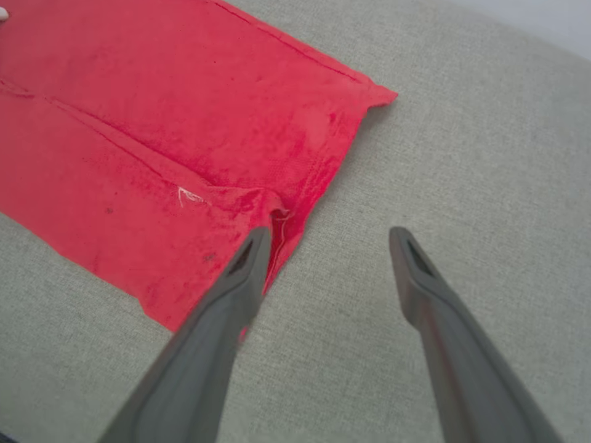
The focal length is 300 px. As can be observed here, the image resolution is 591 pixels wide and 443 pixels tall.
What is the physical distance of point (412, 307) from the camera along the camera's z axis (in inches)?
3.16

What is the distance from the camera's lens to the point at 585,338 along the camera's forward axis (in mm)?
196

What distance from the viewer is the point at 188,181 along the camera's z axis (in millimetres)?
214

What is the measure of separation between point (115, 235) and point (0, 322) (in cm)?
9.6

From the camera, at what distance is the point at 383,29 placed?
269 mm

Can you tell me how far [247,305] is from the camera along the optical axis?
0.09 meters

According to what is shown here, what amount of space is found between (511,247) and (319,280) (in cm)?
14.7

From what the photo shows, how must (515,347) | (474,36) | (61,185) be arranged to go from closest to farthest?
(515,347), (61,185), (474,36)

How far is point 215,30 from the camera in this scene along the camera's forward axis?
260 millimetres

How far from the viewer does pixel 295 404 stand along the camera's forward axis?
190 mm

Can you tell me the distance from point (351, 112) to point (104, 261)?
0.654 feet

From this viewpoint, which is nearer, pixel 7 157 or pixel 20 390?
pixel 20 390

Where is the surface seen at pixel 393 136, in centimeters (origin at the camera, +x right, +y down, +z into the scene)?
(7.7, -6.8, 23.2)

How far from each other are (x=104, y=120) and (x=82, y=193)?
58 millimetres

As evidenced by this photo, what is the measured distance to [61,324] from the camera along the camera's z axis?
207 mm

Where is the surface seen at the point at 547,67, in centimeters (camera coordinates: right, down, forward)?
(25.1, -15.5, 26.8)

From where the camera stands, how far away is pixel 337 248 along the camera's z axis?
0.21 metres

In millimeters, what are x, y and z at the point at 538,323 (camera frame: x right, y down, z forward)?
(174, 74, 197)

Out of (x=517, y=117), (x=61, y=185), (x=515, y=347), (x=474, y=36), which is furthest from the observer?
(x=474, y=36)

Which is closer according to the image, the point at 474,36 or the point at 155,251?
the point at 155,251

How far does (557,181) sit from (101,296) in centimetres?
35.5

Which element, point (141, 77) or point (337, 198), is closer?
point (337, 198)

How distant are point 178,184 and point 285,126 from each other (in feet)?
0.29
